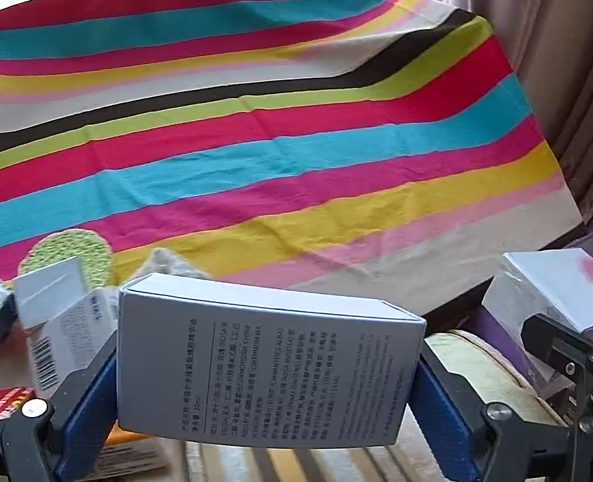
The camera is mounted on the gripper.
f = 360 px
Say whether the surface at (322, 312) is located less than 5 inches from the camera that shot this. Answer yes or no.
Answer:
Yes
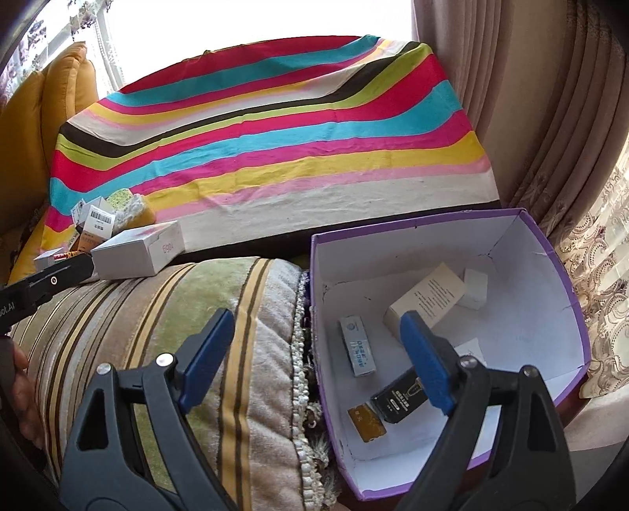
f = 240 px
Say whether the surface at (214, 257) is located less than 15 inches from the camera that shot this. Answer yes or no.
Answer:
Yes
